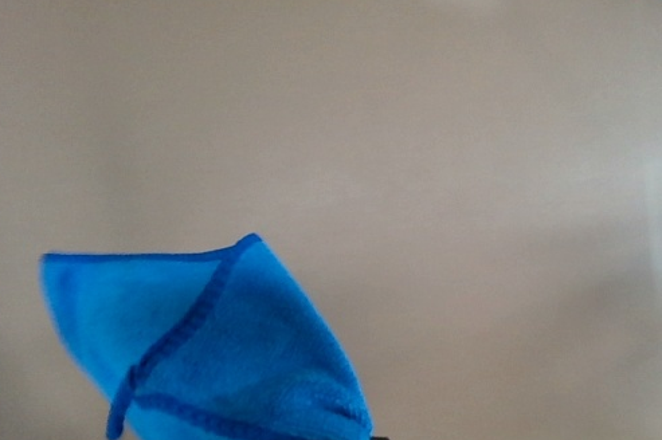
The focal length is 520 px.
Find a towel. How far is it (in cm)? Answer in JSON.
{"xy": [207, 349], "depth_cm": 16.8}
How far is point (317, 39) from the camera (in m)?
0.54
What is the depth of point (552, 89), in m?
0.79
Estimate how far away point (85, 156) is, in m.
0.41
